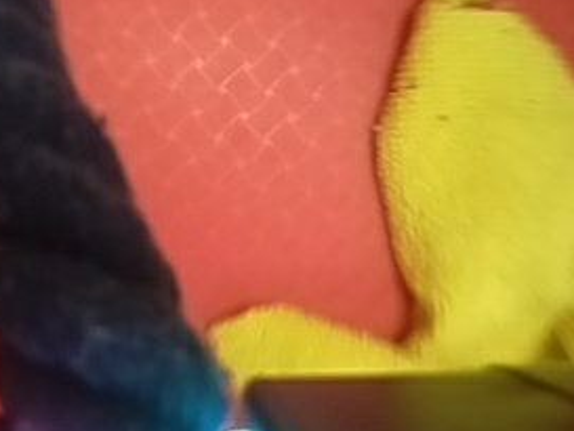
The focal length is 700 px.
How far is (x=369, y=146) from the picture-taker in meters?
0.19

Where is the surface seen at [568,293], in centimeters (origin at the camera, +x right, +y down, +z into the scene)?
(7.1, 2.0, 19.2)

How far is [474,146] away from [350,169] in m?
0.03

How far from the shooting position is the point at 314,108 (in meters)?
0.18

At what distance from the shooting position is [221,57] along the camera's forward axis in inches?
6.84

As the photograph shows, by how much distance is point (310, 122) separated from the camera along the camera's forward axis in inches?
7.17

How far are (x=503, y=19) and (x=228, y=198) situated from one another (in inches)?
3.23

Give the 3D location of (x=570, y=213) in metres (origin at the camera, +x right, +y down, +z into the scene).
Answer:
(0.071, -0.001, 0.190)

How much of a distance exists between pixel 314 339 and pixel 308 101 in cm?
6.0

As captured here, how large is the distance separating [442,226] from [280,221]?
0.04m

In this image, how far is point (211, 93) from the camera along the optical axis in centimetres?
17.5

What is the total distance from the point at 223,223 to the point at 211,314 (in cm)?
2.4

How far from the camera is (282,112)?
0.18 m

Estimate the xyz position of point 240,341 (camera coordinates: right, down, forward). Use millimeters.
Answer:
(-11, 33, 182)

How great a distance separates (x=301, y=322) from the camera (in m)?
0.18

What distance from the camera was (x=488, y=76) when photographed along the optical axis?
18.4 cm

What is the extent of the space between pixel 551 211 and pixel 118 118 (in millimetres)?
112

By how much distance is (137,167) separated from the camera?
0.17m
